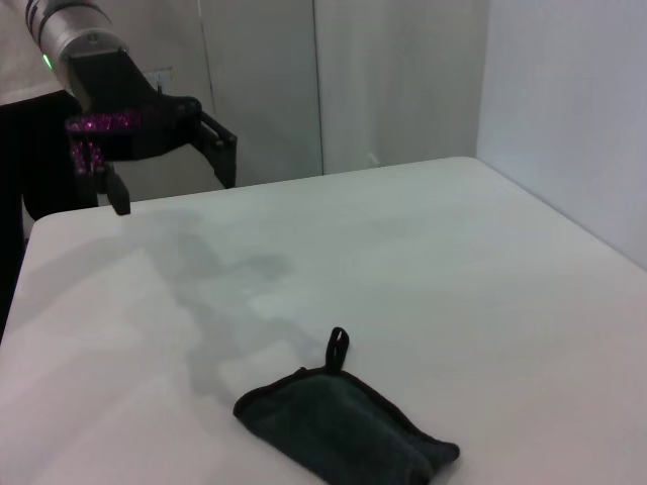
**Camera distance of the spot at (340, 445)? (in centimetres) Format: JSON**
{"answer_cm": 41.3}

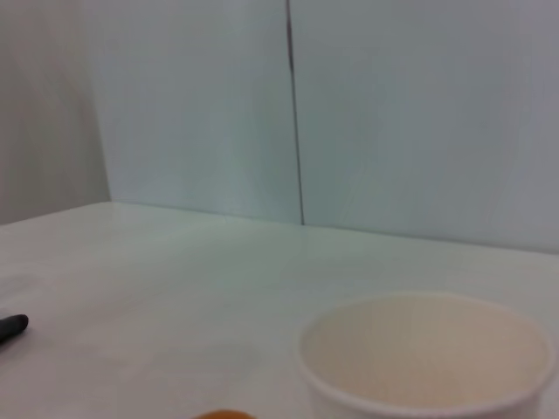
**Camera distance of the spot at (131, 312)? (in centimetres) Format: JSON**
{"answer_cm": 41.2}

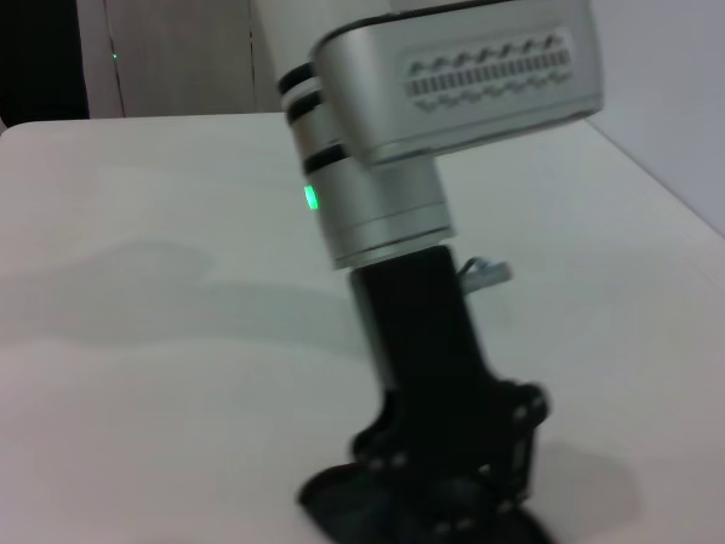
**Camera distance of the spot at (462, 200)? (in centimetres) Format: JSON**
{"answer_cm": 63.5}

